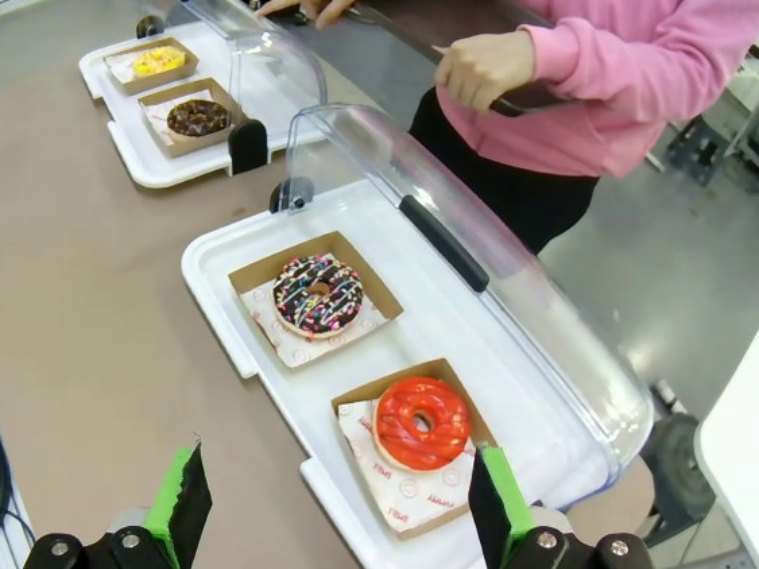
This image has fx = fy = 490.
Prompt: To tow the cardboard box at (136, 84) toward the nearer side edge of the picture, do you pull it left?
Response: Yes.

Prompt: Between saying the cardboard box at (136, 84) is on the photo's right and saying it is on the photo's left, which is the mistake, the second or the first?
Response: The first.

